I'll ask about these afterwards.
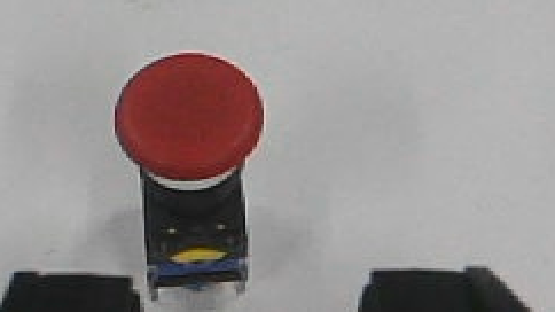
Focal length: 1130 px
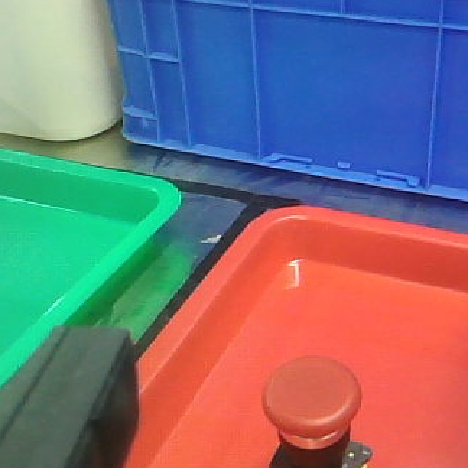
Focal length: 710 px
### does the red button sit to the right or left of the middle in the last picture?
Right

